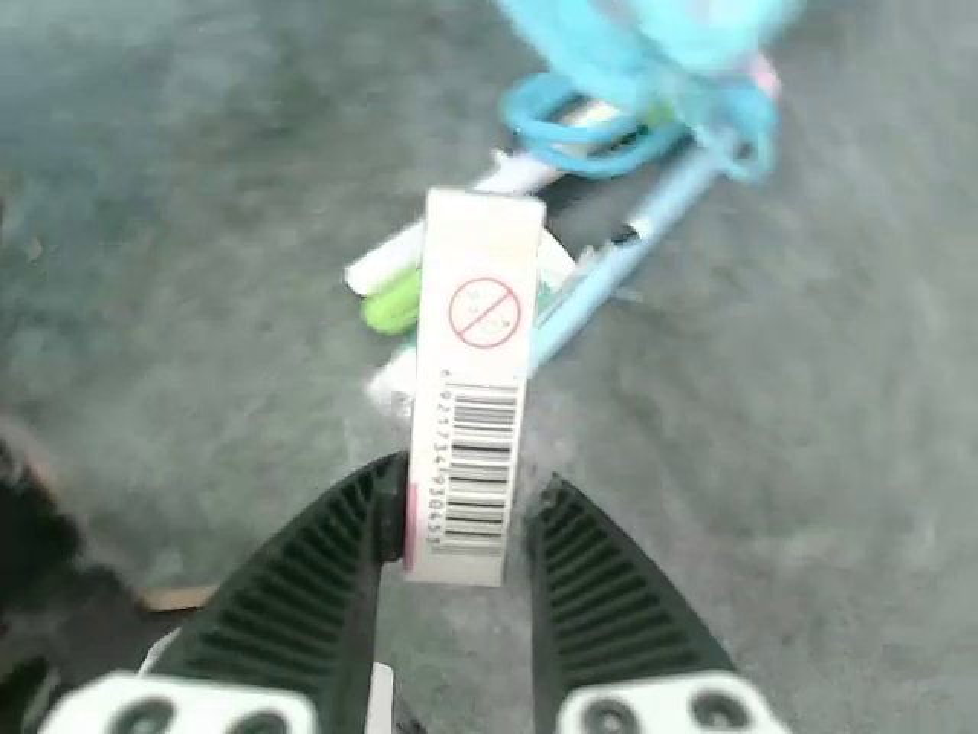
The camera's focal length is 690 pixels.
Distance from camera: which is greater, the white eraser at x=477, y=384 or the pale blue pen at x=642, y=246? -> The pale blue pen.
